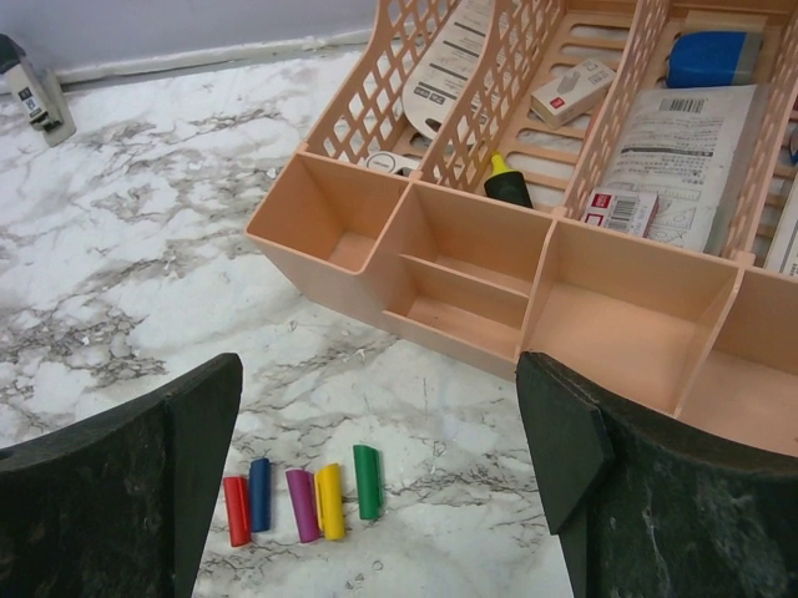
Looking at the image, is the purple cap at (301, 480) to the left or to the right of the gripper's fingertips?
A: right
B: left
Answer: B
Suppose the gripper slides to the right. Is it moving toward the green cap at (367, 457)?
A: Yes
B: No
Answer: B
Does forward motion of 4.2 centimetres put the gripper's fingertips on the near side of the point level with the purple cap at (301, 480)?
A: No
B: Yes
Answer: A
